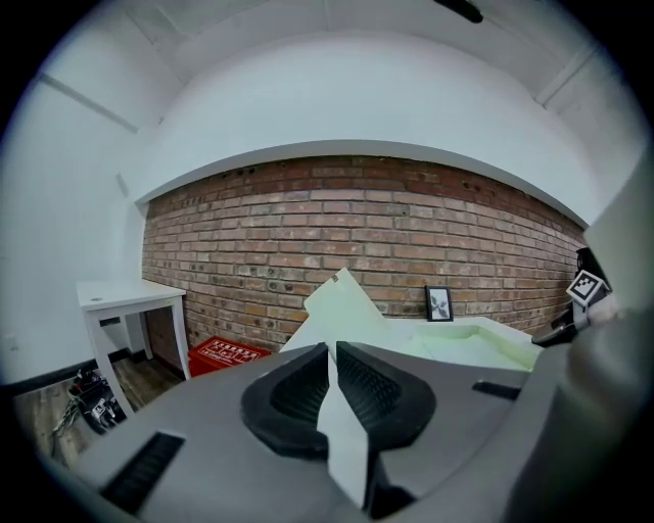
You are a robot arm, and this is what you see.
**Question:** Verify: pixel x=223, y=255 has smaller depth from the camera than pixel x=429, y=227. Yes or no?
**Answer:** No.

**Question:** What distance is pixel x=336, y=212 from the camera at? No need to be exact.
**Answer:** Somewhere near 62 cm.

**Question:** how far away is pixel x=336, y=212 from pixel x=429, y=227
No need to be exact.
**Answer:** About 40 cm.

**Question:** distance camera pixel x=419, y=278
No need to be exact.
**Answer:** It's roughly 57 cm from the lens.

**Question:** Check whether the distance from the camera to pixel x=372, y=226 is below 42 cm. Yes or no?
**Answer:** No.

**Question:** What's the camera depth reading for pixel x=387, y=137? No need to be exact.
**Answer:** Pixel x=387, y=137 sits about 47 cm away.

